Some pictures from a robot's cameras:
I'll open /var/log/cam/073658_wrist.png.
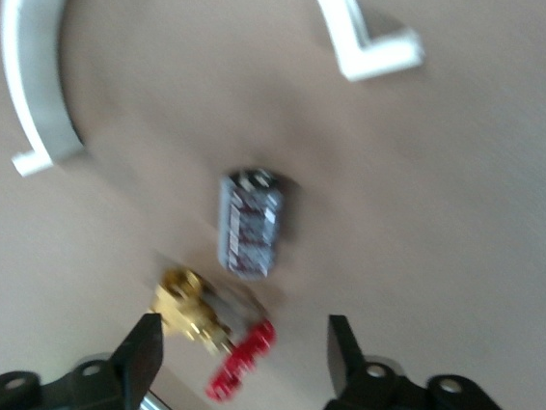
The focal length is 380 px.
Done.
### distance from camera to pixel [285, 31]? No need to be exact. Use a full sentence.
The distance between the lens and pixel [285, 31] is 152 mm.

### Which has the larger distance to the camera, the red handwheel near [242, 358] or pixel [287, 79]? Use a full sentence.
Of the red handwheel near [242, 358] and pixel [287, 79], the more remote from the camera is the red handwheel near [242, 358].

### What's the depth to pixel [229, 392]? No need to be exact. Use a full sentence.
Relative to the camera, pixel [229, 392] sits at a depth of 195 mm.

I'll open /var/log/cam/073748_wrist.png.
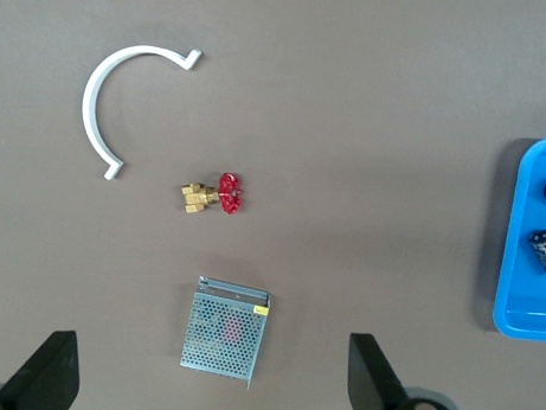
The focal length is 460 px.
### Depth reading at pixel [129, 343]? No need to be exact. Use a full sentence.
The distance between the lens and pixel [129, 343] is 651 mm.

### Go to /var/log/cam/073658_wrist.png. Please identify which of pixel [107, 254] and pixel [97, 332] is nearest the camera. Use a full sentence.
Of pixel [97, 332] and pixel [107, 254], the one nearer the lens is pixel [107, 254].

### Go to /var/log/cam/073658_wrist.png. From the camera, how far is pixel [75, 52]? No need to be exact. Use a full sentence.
Seen from the camera, pixel [75, 52] lies at a depth of 178 mm.

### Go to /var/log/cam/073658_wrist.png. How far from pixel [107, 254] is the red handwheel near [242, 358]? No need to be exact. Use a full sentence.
Measured point to point, the red handwheel near [242, 358] and pixel [107, 254] are 111 mm apart.

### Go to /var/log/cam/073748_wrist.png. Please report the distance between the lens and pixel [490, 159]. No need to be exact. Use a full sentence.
From where the picture was taken, pixel [490, 159] is about 603 mm away.

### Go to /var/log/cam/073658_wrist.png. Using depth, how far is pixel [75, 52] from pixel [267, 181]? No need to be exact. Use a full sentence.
The distance of pixel [75, 52] from pixel [267, 181] is about 112 mm.

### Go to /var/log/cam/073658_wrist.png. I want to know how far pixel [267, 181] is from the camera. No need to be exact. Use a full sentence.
Along the camera's viewing axis, pixel [267, 181] is 176 mm out.

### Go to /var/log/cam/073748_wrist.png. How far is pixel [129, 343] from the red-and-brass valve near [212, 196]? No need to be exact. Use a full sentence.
Pixel [129, 343] and the red-and-brass valve near [212, 196] are 256 mm apart.

